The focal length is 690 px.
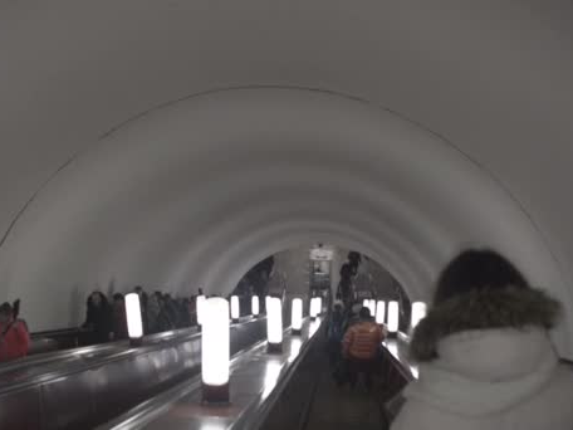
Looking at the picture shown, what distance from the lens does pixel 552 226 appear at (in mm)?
7837

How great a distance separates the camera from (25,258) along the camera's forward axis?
11011 mm

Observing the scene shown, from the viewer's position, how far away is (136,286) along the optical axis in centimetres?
1675

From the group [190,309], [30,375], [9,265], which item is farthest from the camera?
[190,309]

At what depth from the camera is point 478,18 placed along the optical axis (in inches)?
214

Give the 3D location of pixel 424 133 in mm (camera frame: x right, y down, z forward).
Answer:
(1703, -1006, 8676)

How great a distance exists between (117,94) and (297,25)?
264 cm

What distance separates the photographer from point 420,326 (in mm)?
2459

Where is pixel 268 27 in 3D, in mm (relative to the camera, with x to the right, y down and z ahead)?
(-178, -1823, 6703)

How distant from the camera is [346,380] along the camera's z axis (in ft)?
46.6

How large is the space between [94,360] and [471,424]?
280 inches

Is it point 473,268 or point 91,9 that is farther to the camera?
point 91,9

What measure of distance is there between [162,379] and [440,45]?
736 centimetres

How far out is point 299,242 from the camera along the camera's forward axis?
27.4 meters

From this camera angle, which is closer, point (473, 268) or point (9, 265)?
point (473, 268)

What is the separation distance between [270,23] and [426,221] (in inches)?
279

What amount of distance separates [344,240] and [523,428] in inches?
908

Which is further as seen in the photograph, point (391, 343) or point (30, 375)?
point (391, 343)

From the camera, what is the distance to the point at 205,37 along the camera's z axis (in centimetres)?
691

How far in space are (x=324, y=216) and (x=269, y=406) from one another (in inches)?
539

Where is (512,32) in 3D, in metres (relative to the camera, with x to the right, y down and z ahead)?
(1.69, -1.38, 5.30)

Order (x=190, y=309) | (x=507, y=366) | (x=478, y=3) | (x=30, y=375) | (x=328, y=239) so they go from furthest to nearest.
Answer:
1. (x=328, y=239)
2. (x=190, y=309)
3. (x=30, y=375)
4. (x=478, y=3)
5. (x=507, y=366)

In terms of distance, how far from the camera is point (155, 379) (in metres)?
10.8
